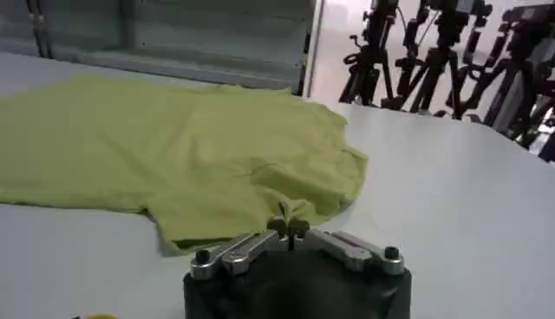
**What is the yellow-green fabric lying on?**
The yellow-green fabric is lying on a white tabletop.

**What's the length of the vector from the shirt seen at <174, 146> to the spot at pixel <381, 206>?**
Just about 23.8 cm.

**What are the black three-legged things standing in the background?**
Tripods

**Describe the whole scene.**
A piece of yellow-green fabric that looks like a shirt is spread on a white table, with a robot gripper's metal jaws just in front of it. Behind the table are a grey shelf-like structure on the left and several black tripods on the right.

